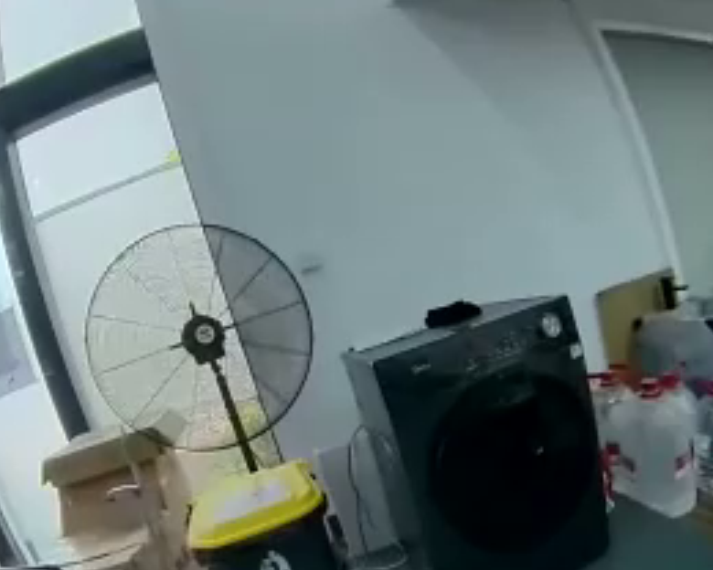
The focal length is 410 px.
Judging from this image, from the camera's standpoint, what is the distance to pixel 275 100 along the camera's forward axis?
5.990 ft

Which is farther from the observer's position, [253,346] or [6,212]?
[6,212]

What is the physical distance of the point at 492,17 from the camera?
2112 millimetres

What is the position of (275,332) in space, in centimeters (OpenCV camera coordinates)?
(-29.8, 17.2, 150.8)

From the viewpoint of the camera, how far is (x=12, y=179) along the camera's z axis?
180.5 centimetres

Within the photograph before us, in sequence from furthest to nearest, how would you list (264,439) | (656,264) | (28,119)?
(656,264), (28,119), (264,439)

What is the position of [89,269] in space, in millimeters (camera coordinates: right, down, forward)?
(-1343, -130, 1890)

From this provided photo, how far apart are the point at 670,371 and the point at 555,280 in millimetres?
736

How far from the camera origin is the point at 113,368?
1.22 m

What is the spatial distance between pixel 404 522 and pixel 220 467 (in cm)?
94.6

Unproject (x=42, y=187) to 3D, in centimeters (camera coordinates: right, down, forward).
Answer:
(-164.0, -60.2, 190.5)

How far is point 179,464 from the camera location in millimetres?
1648

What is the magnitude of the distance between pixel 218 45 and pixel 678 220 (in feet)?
9.08

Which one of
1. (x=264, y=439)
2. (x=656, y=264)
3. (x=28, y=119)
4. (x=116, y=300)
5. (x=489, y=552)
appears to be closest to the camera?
(x=489, y=552)

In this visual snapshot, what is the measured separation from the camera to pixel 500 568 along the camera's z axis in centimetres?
98.0

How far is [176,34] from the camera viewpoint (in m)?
1.78

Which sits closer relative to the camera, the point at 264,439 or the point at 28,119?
the point at 264,439

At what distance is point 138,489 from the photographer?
133.8 centimetres

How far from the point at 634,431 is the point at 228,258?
1.63 metres

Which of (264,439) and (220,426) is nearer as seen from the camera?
(220,426)

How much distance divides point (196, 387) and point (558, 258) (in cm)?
176.9

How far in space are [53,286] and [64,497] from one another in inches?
43.19

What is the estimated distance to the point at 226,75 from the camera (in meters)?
1.80
